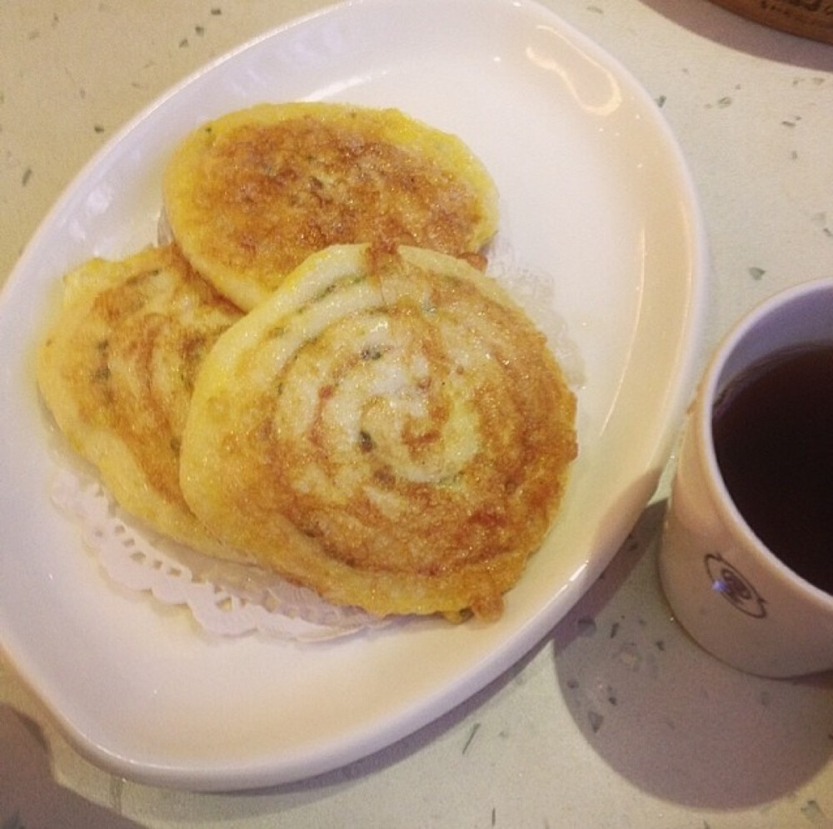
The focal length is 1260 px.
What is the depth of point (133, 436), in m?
0.328
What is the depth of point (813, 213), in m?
0.378
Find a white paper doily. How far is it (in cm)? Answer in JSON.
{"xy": [198, 574], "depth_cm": 32.2}
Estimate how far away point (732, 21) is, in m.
0.420
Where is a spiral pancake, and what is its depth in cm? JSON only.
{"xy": [383, 435], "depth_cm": 31.7}
